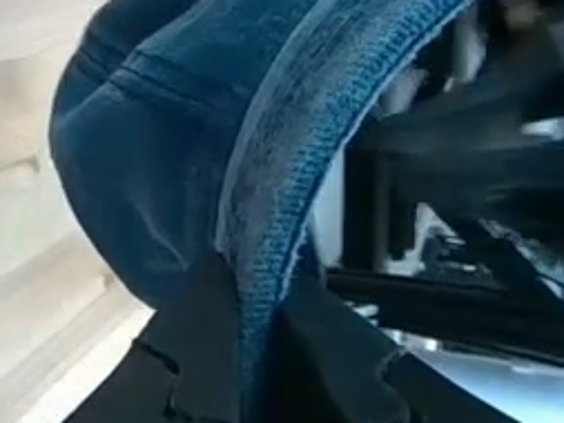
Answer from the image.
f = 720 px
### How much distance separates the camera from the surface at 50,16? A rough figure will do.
approximately 12 in

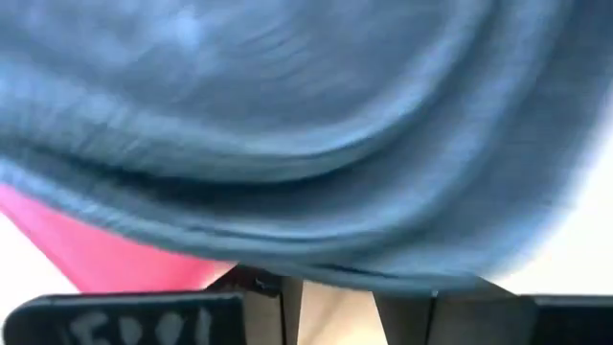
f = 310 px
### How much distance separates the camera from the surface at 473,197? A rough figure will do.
approximately 5 in

